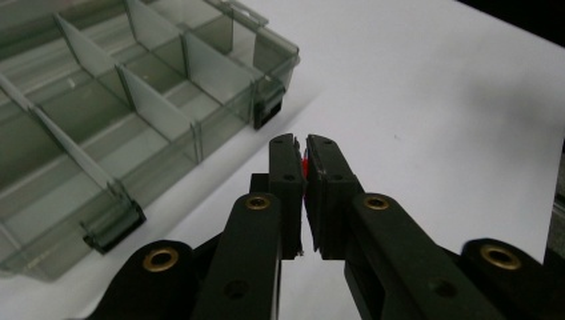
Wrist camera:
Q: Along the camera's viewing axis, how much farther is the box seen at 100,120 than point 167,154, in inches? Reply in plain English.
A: The depth gap between point 167,154 and the farther box seen at 100,120 is 1.4 in.
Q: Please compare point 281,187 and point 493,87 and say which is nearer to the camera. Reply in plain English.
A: In the depth comparison of point 281,187 and point 493,87, the closer one is point 281,187.
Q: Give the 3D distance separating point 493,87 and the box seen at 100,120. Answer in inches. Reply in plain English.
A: Point 493,87 and the box seen at 100,120 are 13.8 in apart.
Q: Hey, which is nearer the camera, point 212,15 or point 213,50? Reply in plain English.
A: Checking point 212,15 against point 213,50, the one with less depth is point 213,50.
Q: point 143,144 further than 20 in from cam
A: no
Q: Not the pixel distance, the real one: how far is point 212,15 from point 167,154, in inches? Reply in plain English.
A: Between point 212,15 and point 167,154, the distance is 5.6 in.
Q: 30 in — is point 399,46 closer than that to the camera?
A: yes
